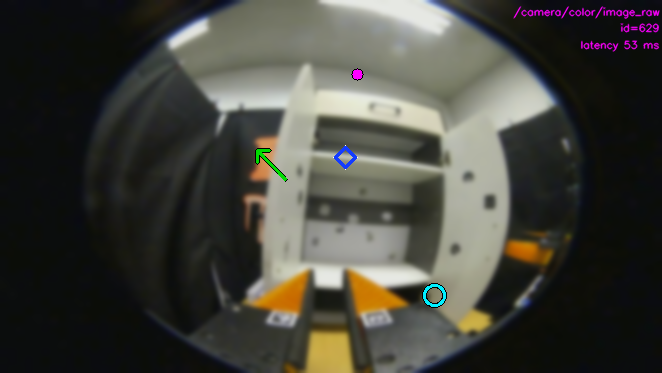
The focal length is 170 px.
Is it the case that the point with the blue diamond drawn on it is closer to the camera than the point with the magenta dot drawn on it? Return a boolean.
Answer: True
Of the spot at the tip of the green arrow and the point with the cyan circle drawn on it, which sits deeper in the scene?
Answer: The spot at the tip of the green arrow.
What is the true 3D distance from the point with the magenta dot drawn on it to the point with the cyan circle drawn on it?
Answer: 94.5 inches.
